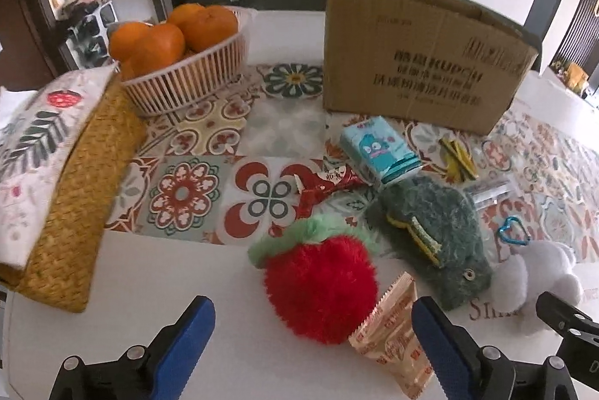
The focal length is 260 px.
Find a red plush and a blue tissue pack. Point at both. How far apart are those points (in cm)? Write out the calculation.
Red plush: pixel (321, 288), depth ≈ 15.3 cm
Blue tissue pack: pixel (376, 149), depth ≈ 23.4 cm
Gap across the image ≈ 12.2 cm
Depth gap = 23.4 − 15.3 = 8.1 cm
Distance = √(gap across the image² + depth gap²) = √(12.2² + 8.1²) = 14.6 cm
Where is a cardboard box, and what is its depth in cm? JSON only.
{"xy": [409, 51], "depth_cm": 20.2}
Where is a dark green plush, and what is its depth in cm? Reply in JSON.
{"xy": [445, 213], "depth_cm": 20.1}
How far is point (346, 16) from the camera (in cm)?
17.8
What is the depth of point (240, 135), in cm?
27.6
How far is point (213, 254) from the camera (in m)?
0.216
